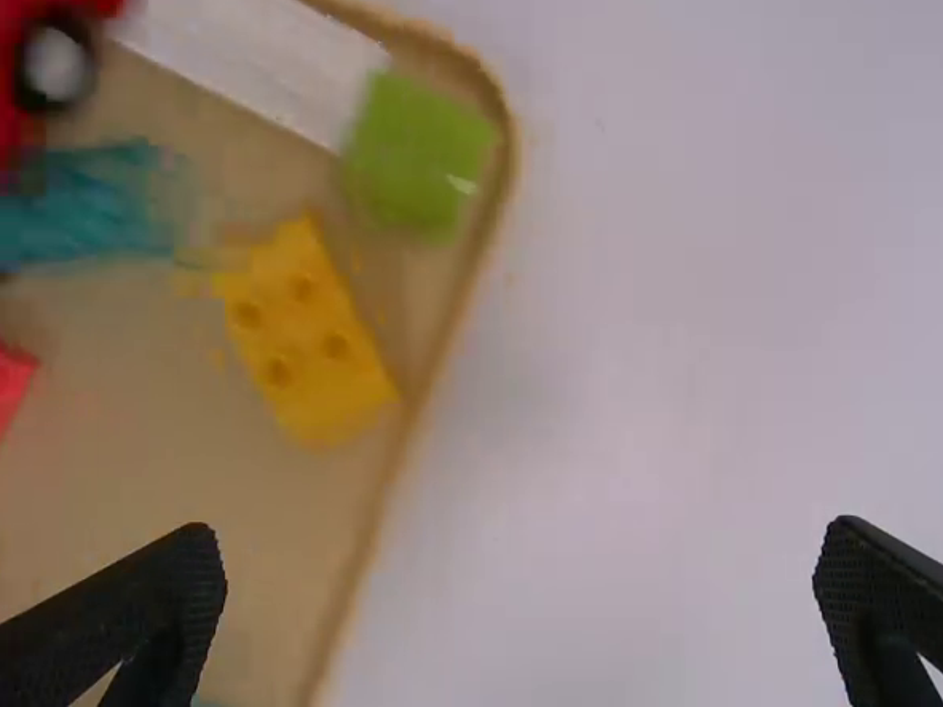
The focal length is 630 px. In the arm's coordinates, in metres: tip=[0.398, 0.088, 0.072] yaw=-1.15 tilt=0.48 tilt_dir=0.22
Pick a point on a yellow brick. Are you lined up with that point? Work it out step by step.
Yellow brick: at (310, 331)
Going straight down, the gripper lands at: (488, 443)
Offset right in the image ≈ -0.049 m
Offset up in the image ≈ 0.035 m
Image right, in the arm's axes = (cos(yaw), sin(yaw)) = (cos(-1.15), sin(-1.15)) = (0.408, -0.913)
Image up, in the arm's axes = (-sin(yaw), cos(yaw)) = (0.913, 0.408)
Move = offset right × image right + offset up × image up = -0.049 × (0.408, -0.913) + 0.035 × (0.913, 0.408) = (0.012, 0.059) m
New position = tip + move = (0.398, 0.088) + (0.012, 0.059) = (0.410, 0.147) m
Distance to move = √(0.012² + 0.059²) = 0.060 m
Lined up (within 0.02 m)? 0.060 ≥ 0.02, so no
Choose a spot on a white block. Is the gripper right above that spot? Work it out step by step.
White block: at (243, 39)
Going straight down, the gripper lands at: (488, 443)
Offset right in the image ≈ -0.067 m
Offset up in the image ≈ 0.113 m
Image right, in the arm's axes = (cos(yaw), sin(yaw)) = (cos(-1.15), sin(-1.15)) = (0.408, -0.913)
Image up, in the arm's axes = (-sin(yaw), cos(yaw)) = (0.913, 0.408)
Move = offset right × image right + offset up × image up = -0.067 × (0.408, -0.913) + 0.113 × (0.913, 0.408) = (0.076, 0.107) m
New position = tip + move = (0.398, 0.088) + (0.076, 0.107) = (0.474, 0.195) m
Distance to move = √(0.076² + 0.107²) = 0.131 m
Lined up (within 0.02 m)? 0.131 ≥ 0.02, so no
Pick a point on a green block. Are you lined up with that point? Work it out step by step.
Green block: at (415, 155)
Going straight down, the gripper lands at: (488, 443)
Offset right in the image ≈ -0.020 m
Offset up in the image ≈ 0.079 m
Image right, in the arm's axes = (cos(yaw), sin(yaw)) = (cos(-1.15), sin(-1.15)) = (0.408, -0.913)
Image up, in the arm's axes = (-sin(yaw), cos(yaw)) = (0.913, 0.408)
Move = offset right × image right + offset up × image up = -0.020 × (0.408, -0.913) + 0.079 × (0.913, 0.408) = (0.064, 0.050) m
New position = tip + move = (0.398, 0.088) + (0.064, 0.050) = (0.462, 0.138) m
Distance to move = √(0.064² + 0.050²) = 0.081 m
Lined up (within 0.02 m)? 0.081 ≥ 0.02, so no
